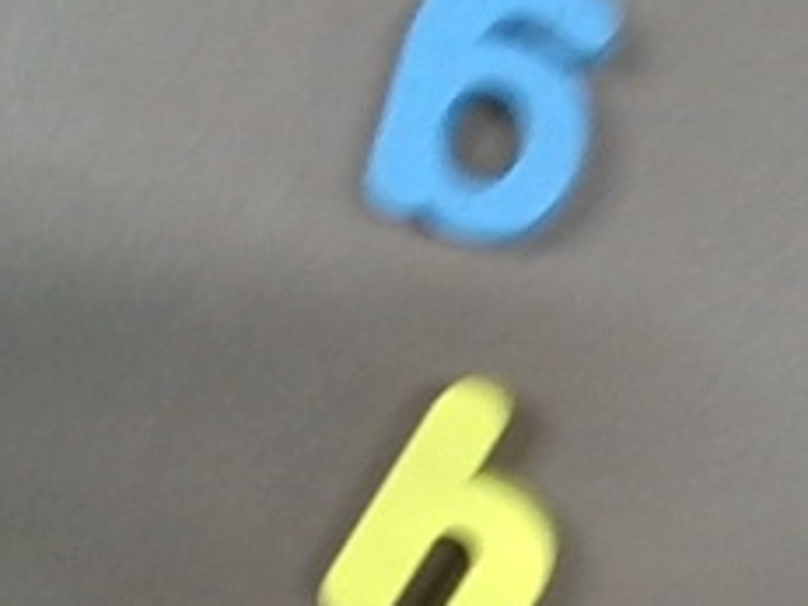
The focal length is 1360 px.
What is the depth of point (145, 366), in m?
0.173
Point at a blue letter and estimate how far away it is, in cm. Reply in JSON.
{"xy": [508, 26], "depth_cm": 16.2}
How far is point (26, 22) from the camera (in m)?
0.169
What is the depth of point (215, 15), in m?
0.168
